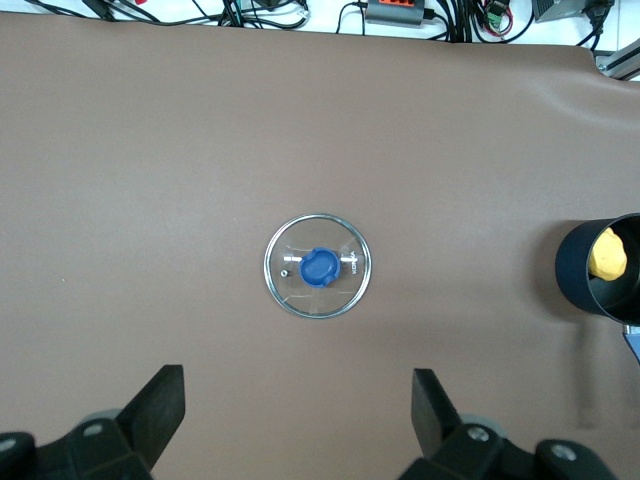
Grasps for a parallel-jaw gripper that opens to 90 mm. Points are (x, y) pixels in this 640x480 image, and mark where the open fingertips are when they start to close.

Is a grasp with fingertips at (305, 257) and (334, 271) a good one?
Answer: No

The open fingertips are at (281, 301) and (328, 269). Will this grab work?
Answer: No

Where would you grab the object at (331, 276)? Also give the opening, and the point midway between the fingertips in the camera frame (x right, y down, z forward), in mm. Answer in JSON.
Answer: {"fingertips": [[299, 284], [338, 250]], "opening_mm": 81, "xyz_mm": [-6, 36, 610]}

